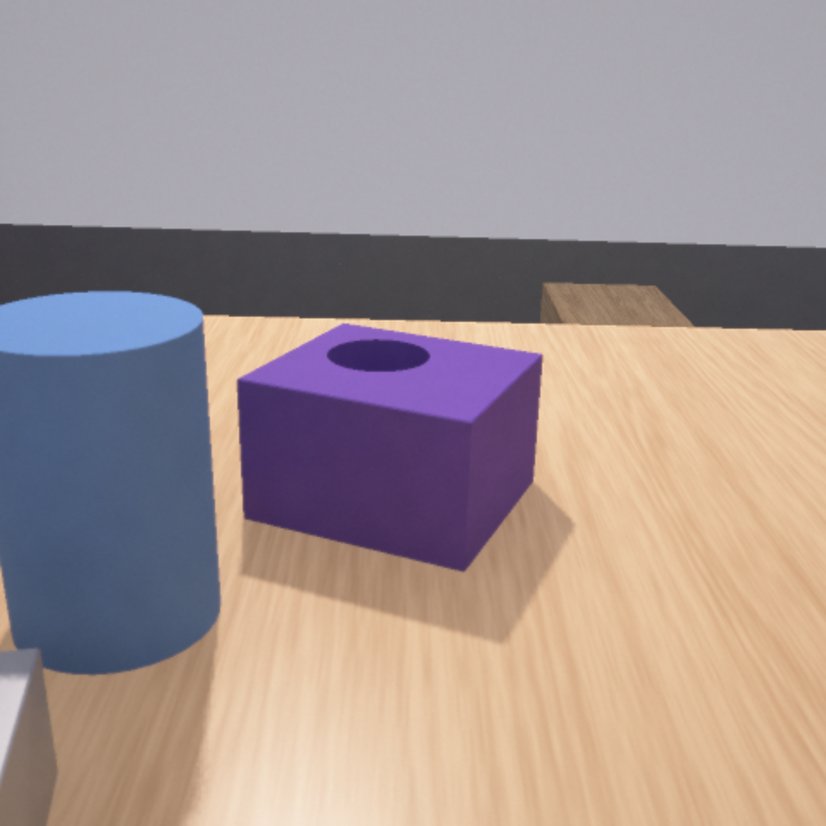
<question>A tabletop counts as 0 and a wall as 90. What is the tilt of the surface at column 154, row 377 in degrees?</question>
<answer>90</answer>
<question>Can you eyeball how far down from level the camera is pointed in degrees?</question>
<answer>22</answer>
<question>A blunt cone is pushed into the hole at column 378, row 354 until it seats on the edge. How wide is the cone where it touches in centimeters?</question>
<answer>3.7</answer>
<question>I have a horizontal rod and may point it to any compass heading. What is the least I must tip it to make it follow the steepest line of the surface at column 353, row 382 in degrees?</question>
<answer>0</answer>
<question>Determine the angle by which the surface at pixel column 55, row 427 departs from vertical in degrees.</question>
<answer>0</answer>
